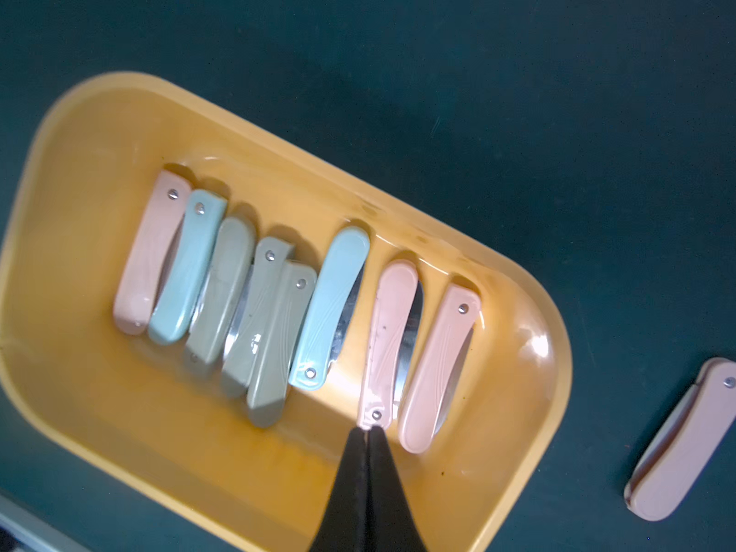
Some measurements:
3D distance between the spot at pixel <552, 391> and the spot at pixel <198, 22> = 26.1 cm
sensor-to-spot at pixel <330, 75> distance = 17.9 cm
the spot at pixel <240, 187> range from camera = 18.5 cm
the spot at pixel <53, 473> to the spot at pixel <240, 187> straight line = 24.9 cm
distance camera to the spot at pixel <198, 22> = 17.9 cm
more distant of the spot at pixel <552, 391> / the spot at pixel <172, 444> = The spot at pixel <172, 444>
